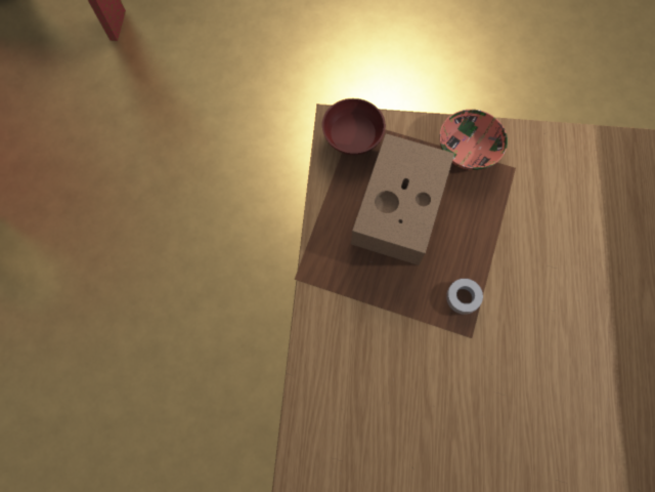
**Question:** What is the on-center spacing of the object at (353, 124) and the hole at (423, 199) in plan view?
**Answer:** approx. 204 millimetres

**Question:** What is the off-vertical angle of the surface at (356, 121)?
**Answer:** approx. 90 degrees

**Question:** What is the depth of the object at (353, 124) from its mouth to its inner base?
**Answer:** approx. 29 millimetres

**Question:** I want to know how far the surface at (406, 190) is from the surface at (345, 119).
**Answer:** approx. 216 millimetres

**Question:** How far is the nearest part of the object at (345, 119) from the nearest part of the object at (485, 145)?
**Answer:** approx. 102 millimetres

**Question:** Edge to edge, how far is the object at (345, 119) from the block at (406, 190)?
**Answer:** approx. 7 millimetres

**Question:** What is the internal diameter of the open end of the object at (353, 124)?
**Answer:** approx. 113 millimetres

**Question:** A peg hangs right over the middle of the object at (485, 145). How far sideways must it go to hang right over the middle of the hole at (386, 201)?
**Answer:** approx. 222 millimetres

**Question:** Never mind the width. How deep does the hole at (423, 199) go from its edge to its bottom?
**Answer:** approx. 11 millimetres

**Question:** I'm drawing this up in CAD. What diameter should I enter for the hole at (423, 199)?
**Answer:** approx. 27 millimetres

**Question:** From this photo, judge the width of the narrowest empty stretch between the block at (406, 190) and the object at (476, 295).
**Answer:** approx. 65 millimetres

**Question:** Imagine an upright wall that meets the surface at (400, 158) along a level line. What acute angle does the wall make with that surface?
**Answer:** approx. 90 degrees

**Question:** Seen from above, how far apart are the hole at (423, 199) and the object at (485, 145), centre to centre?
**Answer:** approx. 174 millimetres

